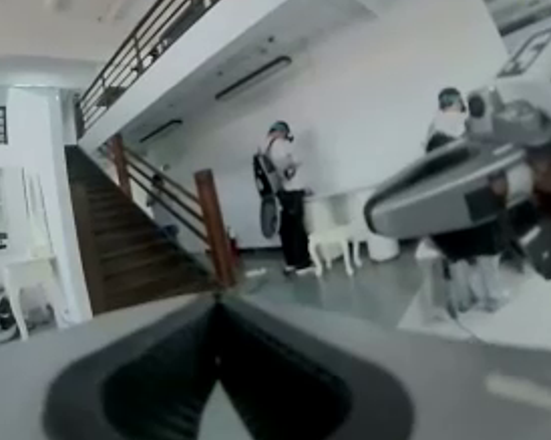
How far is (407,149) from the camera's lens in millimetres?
3139

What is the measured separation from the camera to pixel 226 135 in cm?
447.0

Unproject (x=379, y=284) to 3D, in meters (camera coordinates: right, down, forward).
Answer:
(0.871, 0.549, 2.641)

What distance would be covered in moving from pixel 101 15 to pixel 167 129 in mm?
3923

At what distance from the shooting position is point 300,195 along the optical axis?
3.422 meters

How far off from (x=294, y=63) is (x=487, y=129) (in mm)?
3873

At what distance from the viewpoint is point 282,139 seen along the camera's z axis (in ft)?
10.868

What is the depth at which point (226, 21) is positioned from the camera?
97.42 inches

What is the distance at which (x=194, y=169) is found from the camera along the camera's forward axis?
503.6cm

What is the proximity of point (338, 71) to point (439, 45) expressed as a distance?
44.68 inches

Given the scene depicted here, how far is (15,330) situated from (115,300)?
3.149ft

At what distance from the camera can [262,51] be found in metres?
3.391

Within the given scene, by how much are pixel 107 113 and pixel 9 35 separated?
3402 mm

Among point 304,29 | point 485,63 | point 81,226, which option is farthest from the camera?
point 304,29

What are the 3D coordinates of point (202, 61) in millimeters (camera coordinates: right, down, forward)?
(-712, -1625, 2776)

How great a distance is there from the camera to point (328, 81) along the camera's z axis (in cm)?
341.2

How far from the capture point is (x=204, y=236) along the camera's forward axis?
350.9 cm

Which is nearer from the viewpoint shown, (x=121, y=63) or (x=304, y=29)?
(x=304, y=29)

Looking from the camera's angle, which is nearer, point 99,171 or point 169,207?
point 169,207

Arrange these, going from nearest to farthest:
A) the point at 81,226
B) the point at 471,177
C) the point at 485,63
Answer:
1. the point at 471,177
2. the point at 81,226
3. the point at 485,63

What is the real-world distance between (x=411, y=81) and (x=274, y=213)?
2006 millimetres

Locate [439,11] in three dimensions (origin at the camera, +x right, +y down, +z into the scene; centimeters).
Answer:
(177.8, -199.5, 257.0)

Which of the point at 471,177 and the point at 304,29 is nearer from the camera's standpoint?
the point at 471,177
